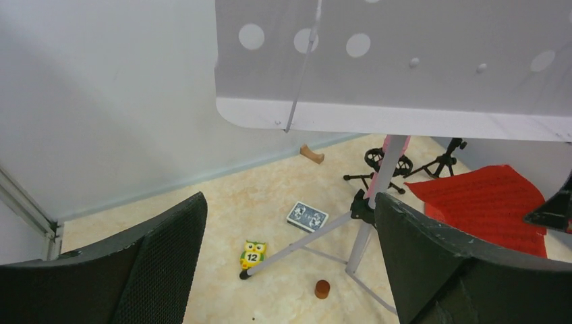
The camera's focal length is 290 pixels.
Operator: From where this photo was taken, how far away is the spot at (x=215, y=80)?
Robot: Around 24.8cm
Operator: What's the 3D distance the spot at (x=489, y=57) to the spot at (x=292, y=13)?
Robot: Around 17.5cm
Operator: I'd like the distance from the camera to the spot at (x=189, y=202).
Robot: Around 12.7cm
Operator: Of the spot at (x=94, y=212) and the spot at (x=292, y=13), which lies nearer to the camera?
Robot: The spot at (x=292, y=13)
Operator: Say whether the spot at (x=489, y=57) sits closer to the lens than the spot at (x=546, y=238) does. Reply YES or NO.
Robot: YES
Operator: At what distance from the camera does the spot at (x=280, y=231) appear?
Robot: Around 71.4cm
